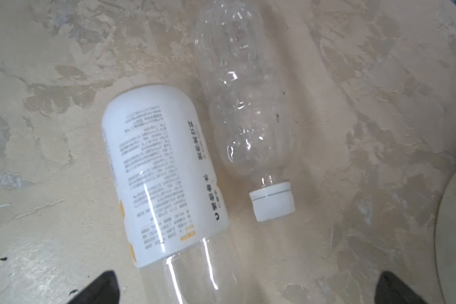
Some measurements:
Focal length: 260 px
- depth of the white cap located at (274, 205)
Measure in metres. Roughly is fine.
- I'd estimate 0.18 m.
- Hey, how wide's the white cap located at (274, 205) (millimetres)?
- Around 29 mm across.
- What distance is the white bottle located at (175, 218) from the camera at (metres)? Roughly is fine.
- It's 0.15 m away.
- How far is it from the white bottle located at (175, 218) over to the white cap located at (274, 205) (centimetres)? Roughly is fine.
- It's about 7 cm.
